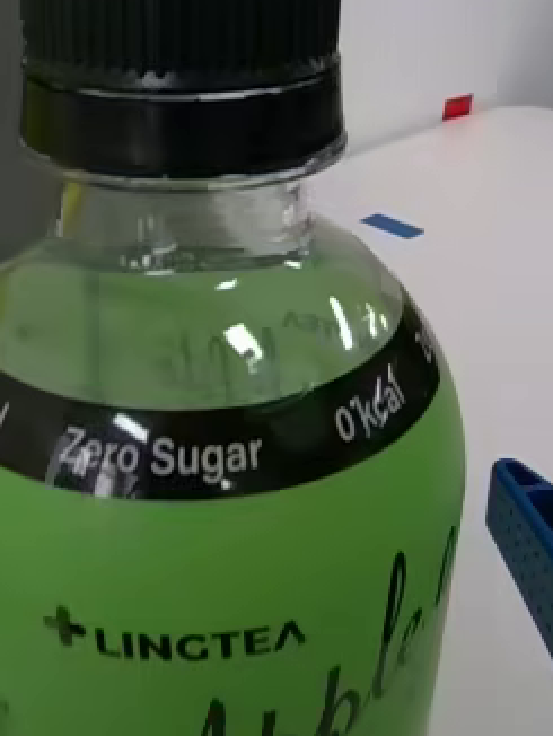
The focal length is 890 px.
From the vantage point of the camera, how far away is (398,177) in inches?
25.45

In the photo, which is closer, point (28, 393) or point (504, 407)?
point (28, 393)

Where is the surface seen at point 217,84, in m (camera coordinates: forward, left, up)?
(0.072, 0.005, 0.024)

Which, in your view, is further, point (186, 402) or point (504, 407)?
point (504, 407)

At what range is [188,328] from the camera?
80 mm

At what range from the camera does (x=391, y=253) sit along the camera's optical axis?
52.6 cm

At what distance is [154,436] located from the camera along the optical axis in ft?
0.25

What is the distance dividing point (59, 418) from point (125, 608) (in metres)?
0.02

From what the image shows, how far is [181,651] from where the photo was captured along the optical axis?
0.261ft

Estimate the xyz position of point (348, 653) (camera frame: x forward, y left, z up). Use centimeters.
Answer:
(8.6, -0.6, -2.6)

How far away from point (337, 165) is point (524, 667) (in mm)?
458

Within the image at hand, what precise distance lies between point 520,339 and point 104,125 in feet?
1.28

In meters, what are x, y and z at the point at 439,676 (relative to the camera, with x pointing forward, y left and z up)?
(0.272, -0.045, -0.086)

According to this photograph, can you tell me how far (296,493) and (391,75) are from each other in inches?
26.00

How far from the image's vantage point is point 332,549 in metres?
0.08

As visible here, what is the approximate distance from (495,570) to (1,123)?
0.21m

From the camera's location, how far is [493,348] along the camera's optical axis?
17.14 inches

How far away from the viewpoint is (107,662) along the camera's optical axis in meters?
0.08

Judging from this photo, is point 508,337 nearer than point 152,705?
No

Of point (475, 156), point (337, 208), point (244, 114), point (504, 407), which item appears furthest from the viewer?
point (475, 156)

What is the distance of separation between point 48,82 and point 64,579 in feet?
0.14

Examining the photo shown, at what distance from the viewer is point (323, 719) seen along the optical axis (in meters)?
0.09

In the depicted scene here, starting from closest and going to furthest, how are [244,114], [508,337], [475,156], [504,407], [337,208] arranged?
1. [244,114]
2. [504,407]
3. [508,337]
4. [337,208]
5. [475,156]
